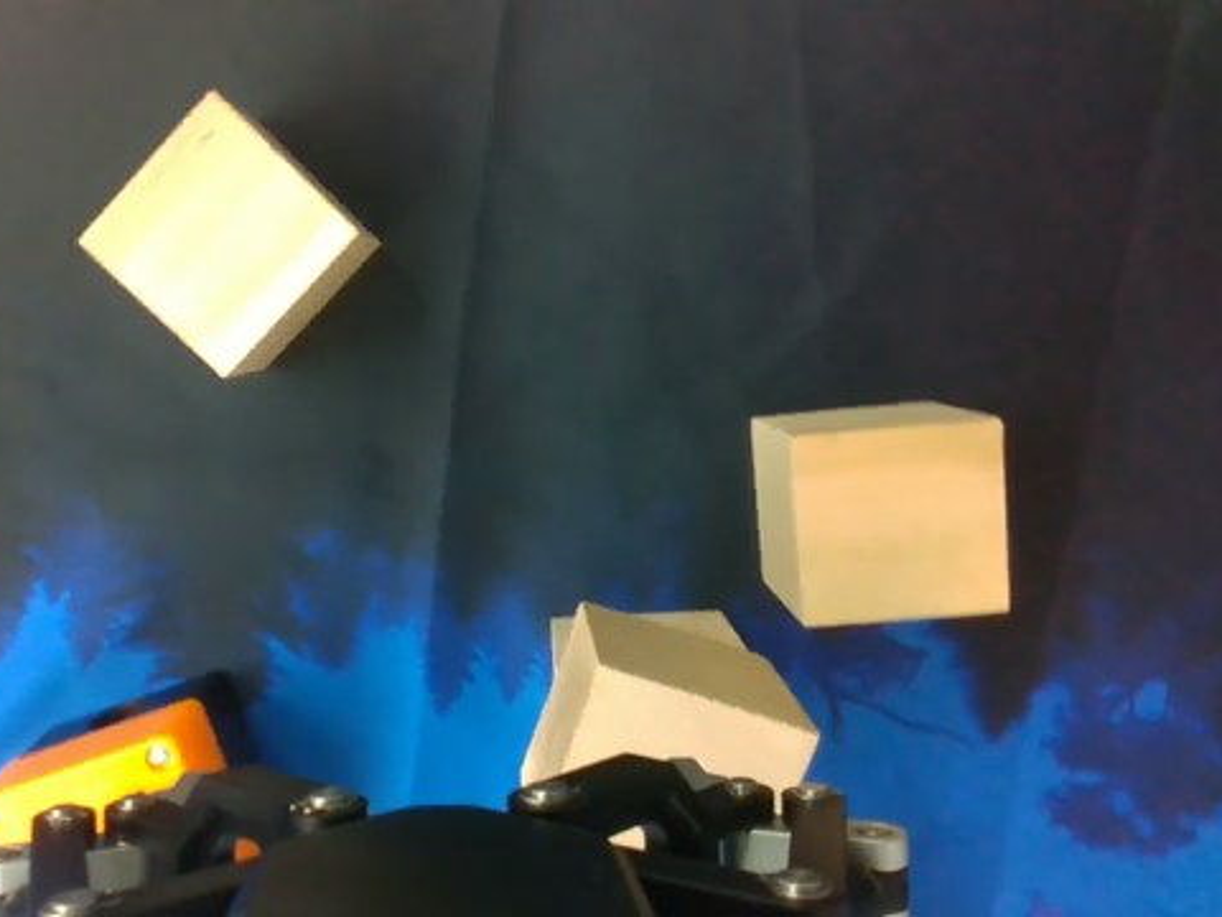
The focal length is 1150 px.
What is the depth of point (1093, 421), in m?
0.394
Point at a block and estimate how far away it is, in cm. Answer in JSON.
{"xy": [222, 238], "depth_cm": 34.1}
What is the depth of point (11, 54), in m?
0.394
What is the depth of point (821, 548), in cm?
34.5
